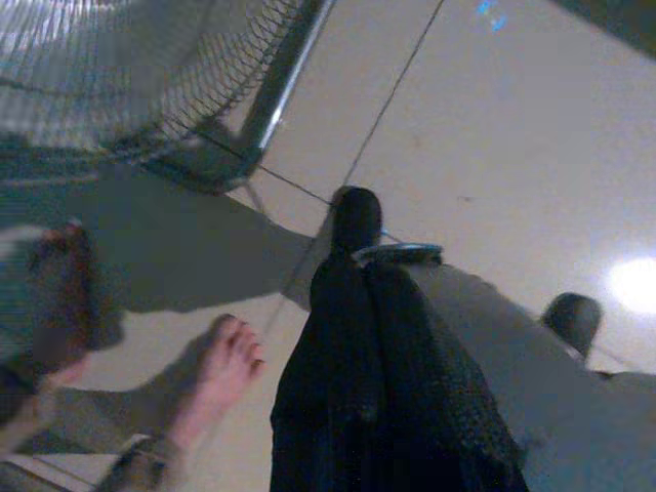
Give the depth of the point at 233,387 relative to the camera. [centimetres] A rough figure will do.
Maybe 61 cm.
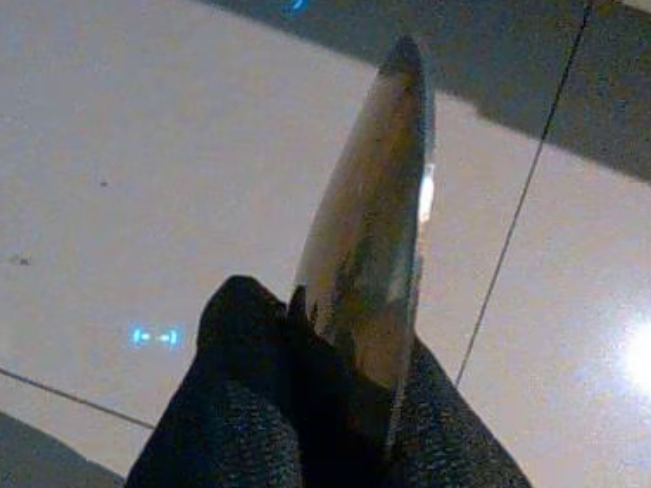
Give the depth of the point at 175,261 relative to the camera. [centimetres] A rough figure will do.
Maybe 59 cm.
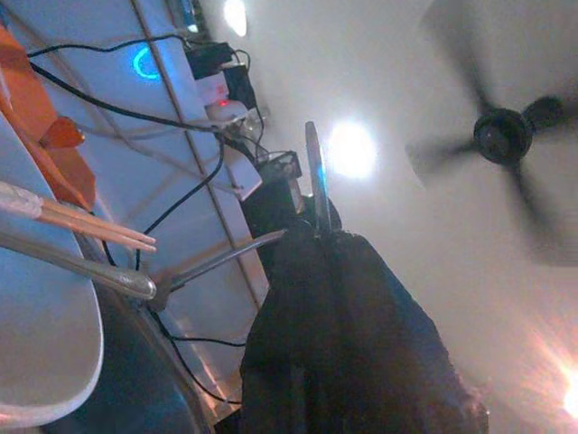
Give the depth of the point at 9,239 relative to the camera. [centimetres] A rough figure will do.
Maybe 15 cm.
